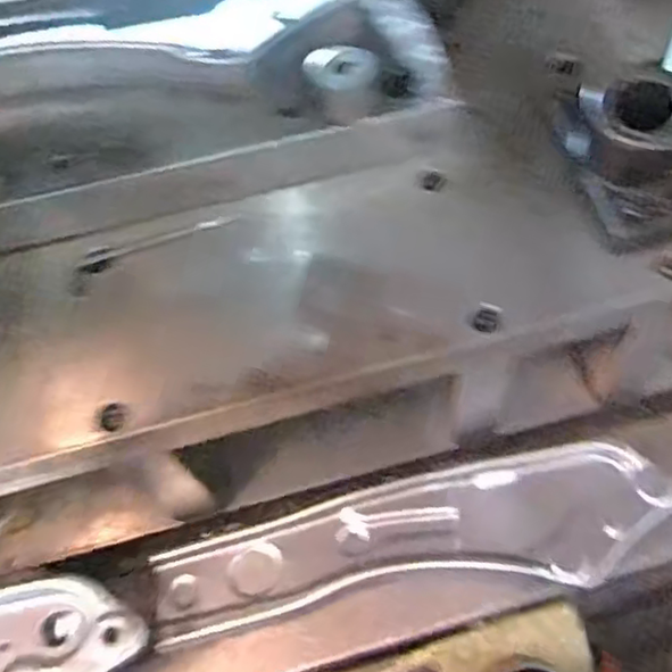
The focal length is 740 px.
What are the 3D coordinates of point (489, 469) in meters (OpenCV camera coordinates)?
(0.138, 0.116, 0.642)

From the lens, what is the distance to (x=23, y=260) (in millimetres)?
514

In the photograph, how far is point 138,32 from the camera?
1.800ft

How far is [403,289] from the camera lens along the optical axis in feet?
1.737

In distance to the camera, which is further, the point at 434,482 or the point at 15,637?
the point at 434,482

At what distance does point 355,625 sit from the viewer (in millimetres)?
622

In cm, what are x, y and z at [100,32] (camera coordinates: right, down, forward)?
(-16.5, -21.9, 54.5)

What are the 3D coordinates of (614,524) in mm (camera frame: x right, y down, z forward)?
(232, 156, 595)

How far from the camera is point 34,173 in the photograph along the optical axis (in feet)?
1.685

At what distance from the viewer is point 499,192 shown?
51.8 cm

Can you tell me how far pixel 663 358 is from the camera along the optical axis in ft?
2.063

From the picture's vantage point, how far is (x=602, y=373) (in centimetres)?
61.9

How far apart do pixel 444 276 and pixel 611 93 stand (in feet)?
0.545

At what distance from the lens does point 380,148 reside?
537mm

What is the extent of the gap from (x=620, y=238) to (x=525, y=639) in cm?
34.5

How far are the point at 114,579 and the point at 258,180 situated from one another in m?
0.351

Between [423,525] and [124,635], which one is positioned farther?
[423,525]

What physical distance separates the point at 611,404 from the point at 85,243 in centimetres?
45.7

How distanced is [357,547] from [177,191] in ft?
1.034

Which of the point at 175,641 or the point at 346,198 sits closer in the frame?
the point at 346,198

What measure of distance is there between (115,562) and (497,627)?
0.323 m
